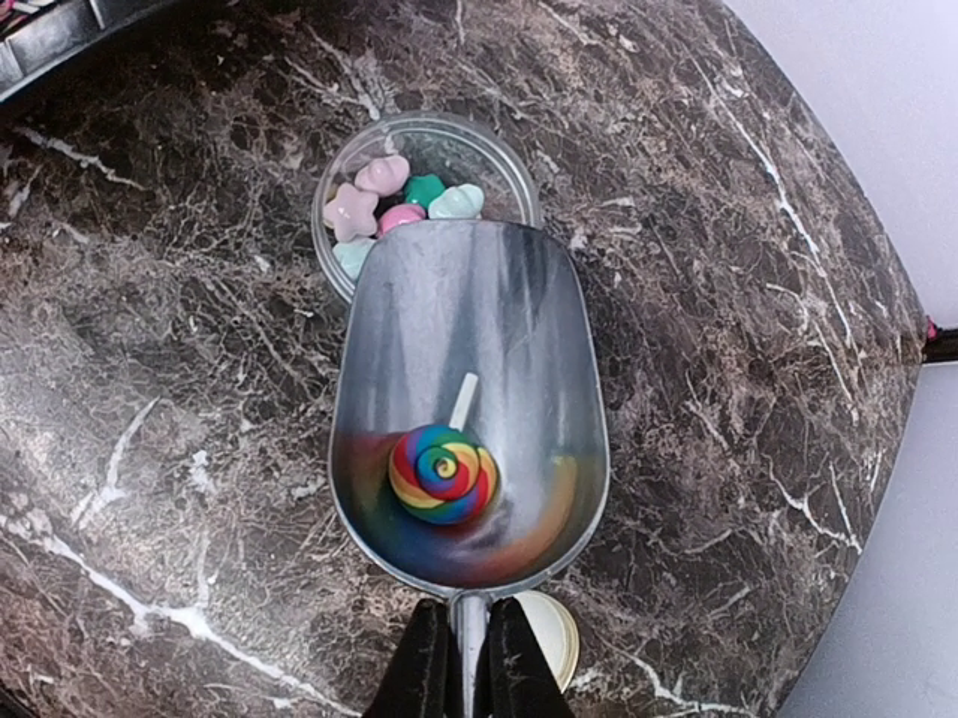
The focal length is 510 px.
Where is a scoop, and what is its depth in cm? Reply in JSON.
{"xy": [460, 298], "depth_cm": 12.9}
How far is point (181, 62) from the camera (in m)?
0.202
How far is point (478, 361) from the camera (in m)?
0.122
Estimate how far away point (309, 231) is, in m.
0.220
